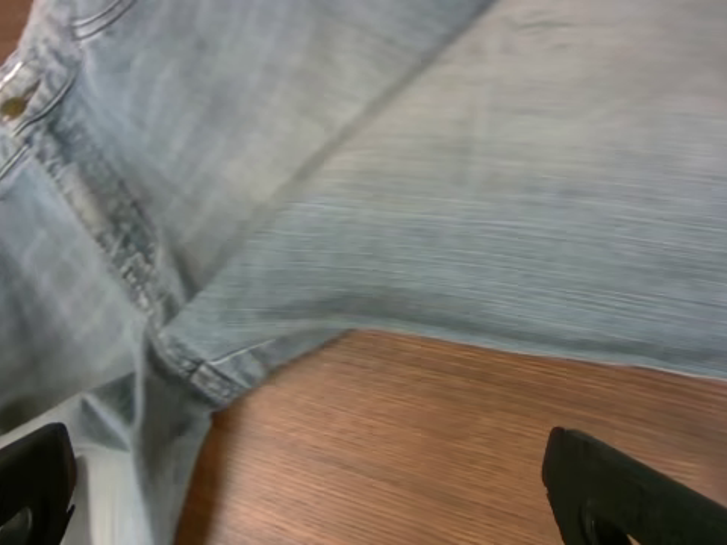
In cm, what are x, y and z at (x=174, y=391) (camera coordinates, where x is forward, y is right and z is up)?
(27.7, -11.0, -6.9)

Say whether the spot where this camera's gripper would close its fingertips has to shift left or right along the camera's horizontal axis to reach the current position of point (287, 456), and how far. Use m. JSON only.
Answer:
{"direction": "left", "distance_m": 0.033}

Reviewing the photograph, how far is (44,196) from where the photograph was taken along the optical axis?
1.028 feet

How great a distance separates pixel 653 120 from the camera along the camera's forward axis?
0.204 meters

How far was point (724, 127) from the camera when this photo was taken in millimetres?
196

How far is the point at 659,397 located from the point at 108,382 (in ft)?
0.952

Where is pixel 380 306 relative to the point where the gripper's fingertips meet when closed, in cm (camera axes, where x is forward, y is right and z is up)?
(14.5, 1.7, 1.8)

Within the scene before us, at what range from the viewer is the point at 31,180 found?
31.7cm

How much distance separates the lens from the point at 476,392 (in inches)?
9.07

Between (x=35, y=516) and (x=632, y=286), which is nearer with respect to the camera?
(x=35, y=516)

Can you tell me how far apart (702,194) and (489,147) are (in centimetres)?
8.2

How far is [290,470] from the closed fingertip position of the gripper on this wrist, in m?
0.187

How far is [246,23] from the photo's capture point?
0.855 ft

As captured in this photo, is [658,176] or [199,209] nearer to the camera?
[658,176]

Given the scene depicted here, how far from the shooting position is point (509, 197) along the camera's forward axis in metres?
0.222

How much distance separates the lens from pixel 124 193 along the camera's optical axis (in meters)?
0.293

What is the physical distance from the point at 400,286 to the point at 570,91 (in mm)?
110

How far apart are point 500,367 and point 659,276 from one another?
0.239ft

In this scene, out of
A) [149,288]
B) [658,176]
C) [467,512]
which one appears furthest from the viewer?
[149,288]

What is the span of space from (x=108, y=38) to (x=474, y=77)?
229mm

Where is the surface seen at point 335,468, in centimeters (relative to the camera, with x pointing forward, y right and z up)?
(25.5, -1.5, -10.2)

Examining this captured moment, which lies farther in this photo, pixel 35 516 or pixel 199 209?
pixel 199 209

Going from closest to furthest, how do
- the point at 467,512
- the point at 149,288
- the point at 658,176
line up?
1. the point at 658,176
2. the point at 467,512
3. the point at 149,288

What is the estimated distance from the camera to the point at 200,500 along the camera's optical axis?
0.934 feet

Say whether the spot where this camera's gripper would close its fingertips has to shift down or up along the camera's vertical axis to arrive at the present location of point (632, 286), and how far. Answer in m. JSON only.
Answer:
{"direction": "up", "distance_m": 0.029}

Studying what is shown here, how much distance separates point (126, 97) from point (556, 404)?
292mm

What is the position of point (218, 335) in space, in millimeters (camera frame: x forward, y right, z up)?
(263, -79, -34)
